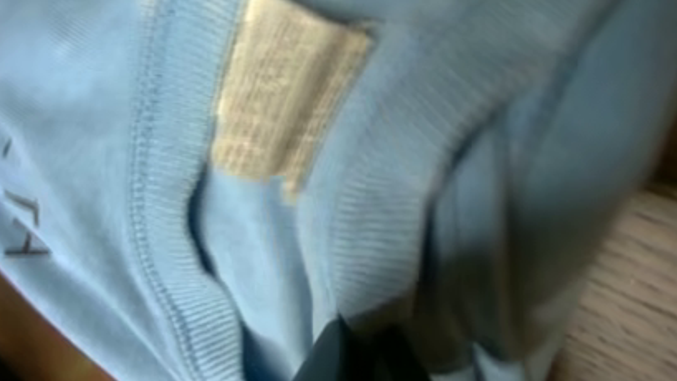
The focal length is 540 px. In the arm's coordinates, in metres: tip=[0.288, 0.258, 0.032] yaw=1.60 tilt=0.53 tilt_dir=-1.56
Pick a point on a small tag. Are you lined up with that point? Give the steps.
Small tag: at (297, 53)
Where the gripper would land: (390, 313)
Error right in the image ≈ -0.026 m
Error up in the image ≈ 0.046 m
Image right, in the arm's axes = (cos(yaw), sin(yaw)) = (cos(1.60), sin(1.60)) = (-0.029, 1.000)
Image up, in the arm's axes = (-sin(yaw), cos(yaw)) = (-1.000, -0.029)
Move = error right × image right + error up × image up = -0.026 × (-0.029, 1.000) + 0.046 × (-1.000, -0.029) = (-0.045, -0.027) m
Goal = tip + move = (0.288, 0.258) + (-0.045, -0.027) = (0.243, 0.231) m
Distance to move = √((-0.045)² + (-0.027)²) = 0.052 m
Lined up (within 0.02 m)? 0.052 ≥ 0.02, so no
